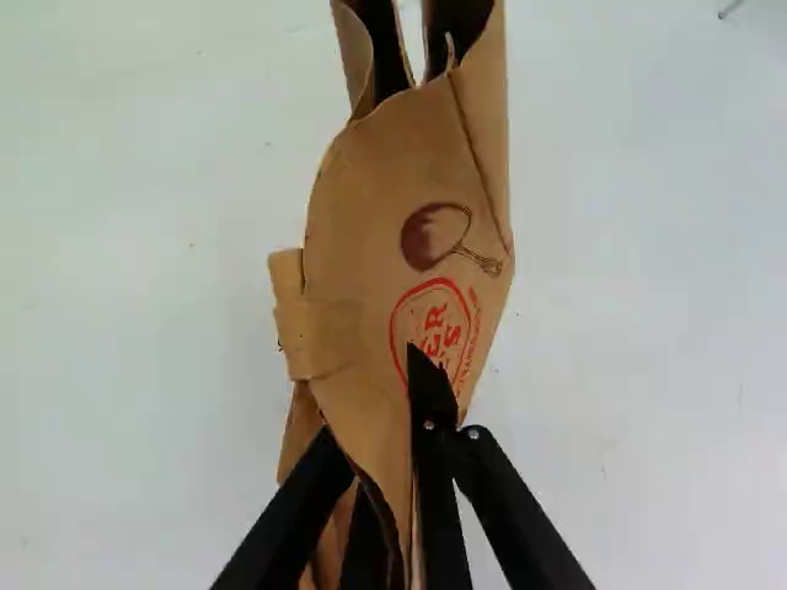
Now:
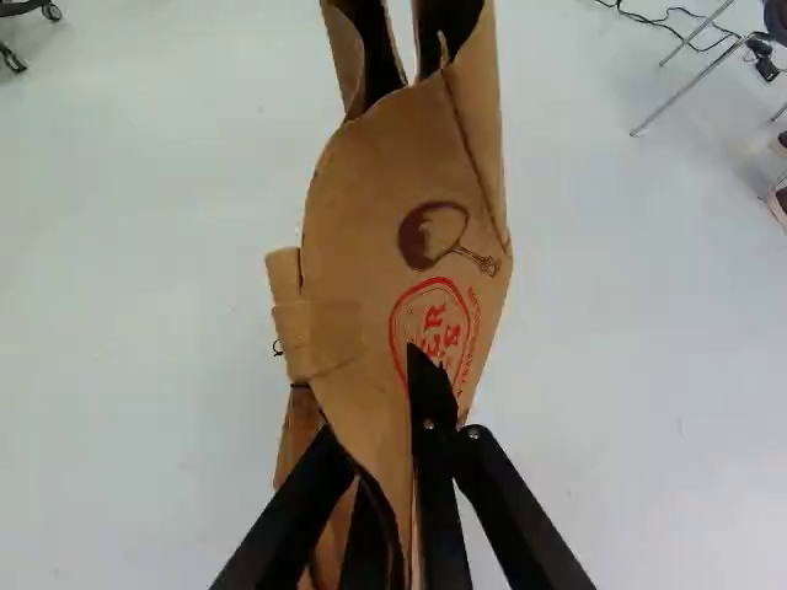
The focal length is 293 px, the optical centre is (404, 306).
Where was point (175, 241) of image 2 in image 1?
[107, 155]
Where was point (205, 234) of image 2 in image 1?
[145, 144]
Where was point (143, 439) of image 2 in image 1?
[96, 404]
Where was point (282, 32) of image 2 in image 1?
out of view
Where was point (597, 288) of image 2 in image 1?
[661, 221]
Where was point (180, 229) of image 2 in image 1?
[112, 138]
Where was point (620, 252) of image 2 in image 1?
[695, 174]
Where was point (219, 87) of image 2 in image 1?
out of view
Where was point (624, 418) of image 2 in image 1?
[676, 385]
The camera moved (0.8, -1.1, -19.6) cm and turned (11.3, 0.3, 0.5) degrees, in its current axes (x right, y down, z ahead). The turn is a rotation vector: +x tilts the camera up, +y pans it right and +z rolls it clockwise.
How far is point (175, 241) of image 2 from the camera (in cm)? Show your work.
Match in image 1: (107, 155)
Lens distortion: too large to triangulate
Estimated depth ≈ 97.6 cm
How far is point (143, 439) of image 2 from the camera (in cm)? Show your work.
Match in image 1: (96, 404)
Lens distortion: too large to triangulate
Estimated depth ≈ 78.8 cm
